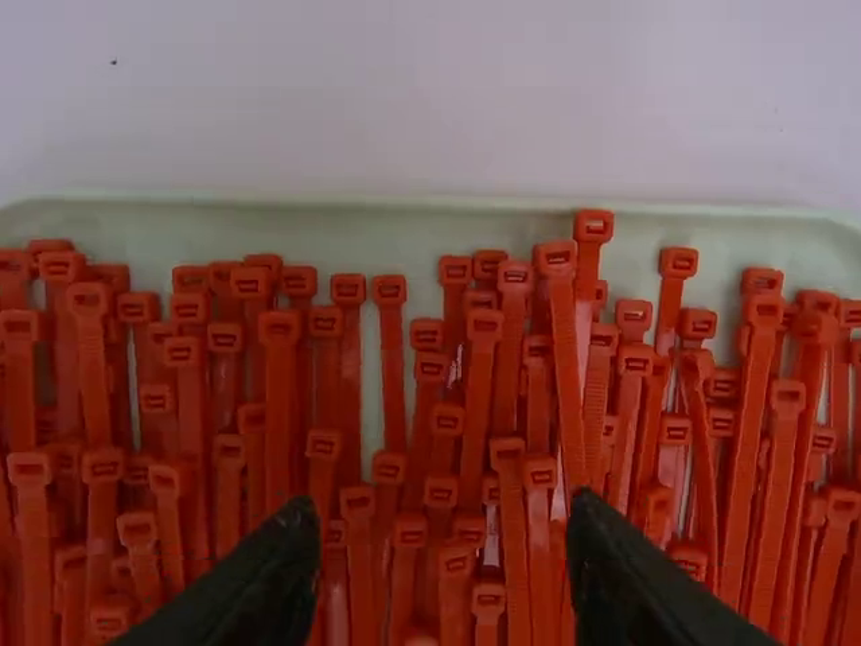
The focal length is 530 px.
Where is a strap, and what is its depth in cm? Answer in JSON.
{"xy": [390, 288], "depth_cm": 14.5}
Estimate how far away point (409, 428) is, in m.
0.148
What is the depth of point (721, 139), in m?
0.153
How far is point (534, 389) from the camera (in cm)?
14.0
